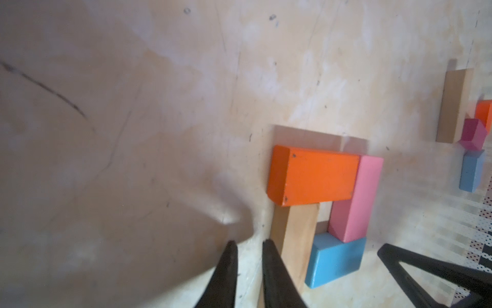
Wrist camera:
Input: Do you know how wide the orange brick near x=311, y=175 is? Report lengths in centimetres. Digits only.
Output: 2.9
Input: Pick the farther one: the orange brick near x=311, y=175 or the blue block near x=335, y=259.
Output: blue block
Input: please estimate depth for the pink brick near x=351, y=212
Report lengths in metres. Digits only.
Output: 0.123
